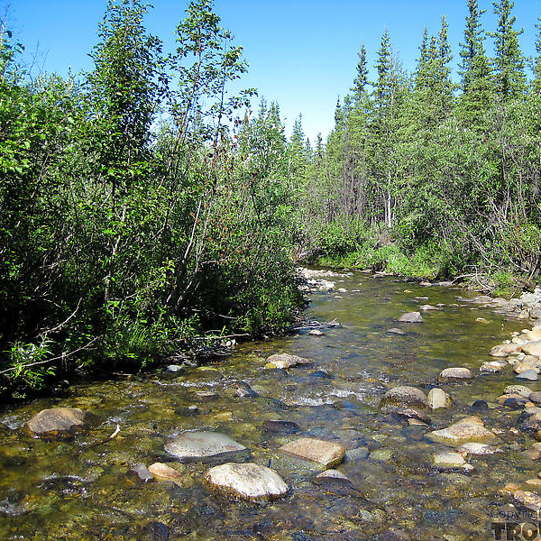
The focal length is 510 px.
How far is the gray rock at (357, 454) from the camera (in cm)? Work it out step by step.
Edges: (345, 457), (369, 452)
Physical span ≈ 34.1 cm
Span in the image = √((369 − 345)² + (457 − 452)²) = 25 px
Distance = focal length × physical span / span in the image = 510 × 34.1 / 25 = 695.6 cm
